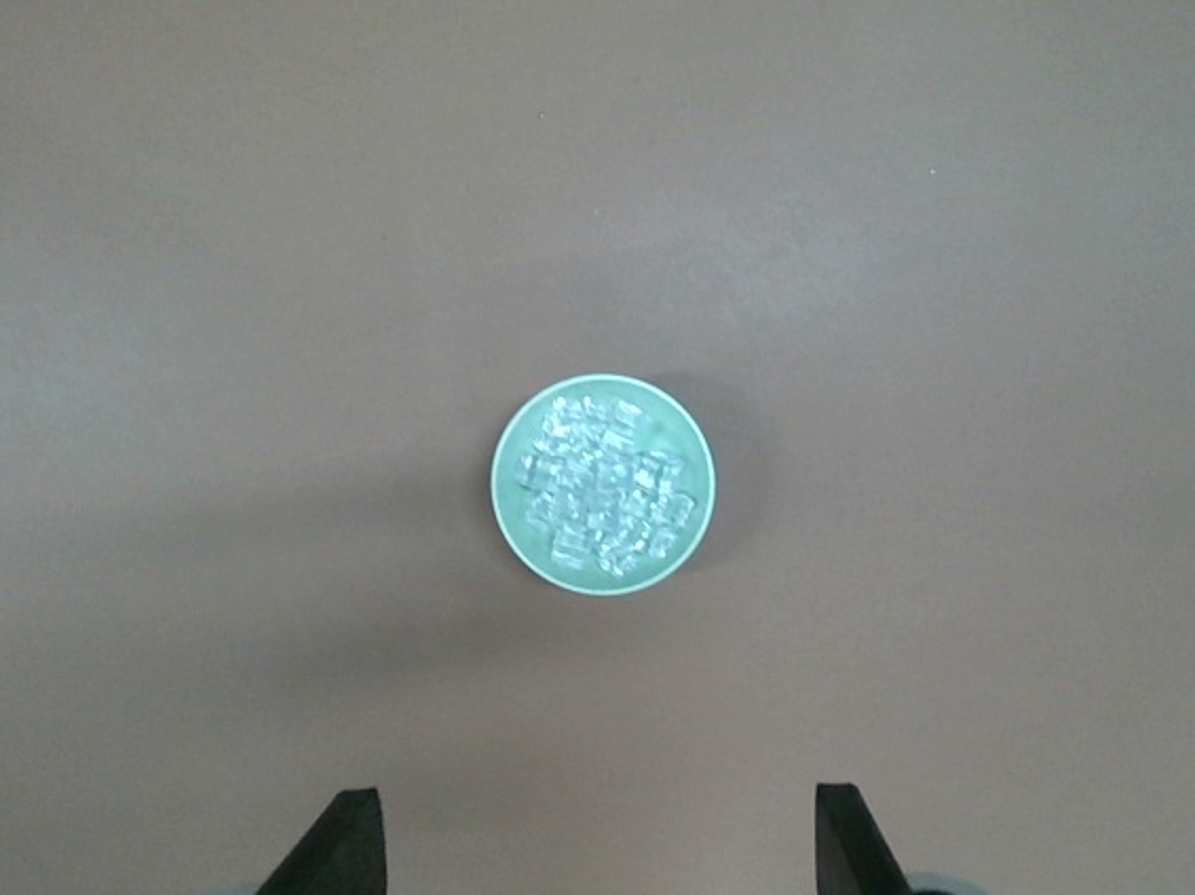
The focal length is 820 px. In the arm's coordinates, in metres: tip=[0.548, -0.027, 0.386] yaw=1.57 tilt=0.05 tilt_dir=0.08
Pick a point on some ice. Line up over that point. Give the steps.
Ice: pixel (602, 478)
Spot straight below the gripper: (627, 508)
Error right in the picture ≈ -0.015 m
Error up in the picture ≈ 0.019 m
Picture right, in the arm's axes = (cos(yaw), sin(yaw)) = (cos(1.57), sin(1.57)) = (0.001, 1.000)
Picture up, in the arm's axes = (-sin(yaw), cos(yaw)) = (-1.000, 0.001)
Move = error right * picture right + error up * picture up = -0.015 * (0.001, 1.000) + 0.019 * (-1.000, 0.001) = (-0.019, -0.015) m
Target = tip + move = (0.548, -0.027) + (-0.019, -0.015) = (0.529, -0.042) m
Length of the move = sqrt((-0.019)^2 + (-0.015)^2) = 0.024 m
Lined up before moving (within 0.02 m)? 0.024 >= 0.02, so no
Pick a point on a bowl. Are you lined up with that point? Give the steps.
Bowl: pixel (505, 497)
Spot straight below the gripper: (627, 508)
Error right in the picture ≈ -0.074 m
Error up in the picture ≈ 0.011 m
Picture right, in the arm's axes = (cos(yaw), sin(yaw)) = (cos(1.57), sin(1.57)) = (0.001, 1.000)
Picture up, in the arm's axes = (-sin(yaw), cos(yaw)) = (-1.000, 0.001)
Move = error right * picture right + error up * picture up = -0.074 * (0.001, 1.000) + 0.011 * (-1.000, 0.001) = (-0.011, -0.074) m
Target = tip + move = (0.548, -0.027) + (-0.011, -0.074) = (0.537, -0.101) m
Length of the move = sqrt((-0.011)^2 + (-0.074)^2) = 0.075 m
Lined up (within 0.02 m)? 0.075 >= 0.02, so no
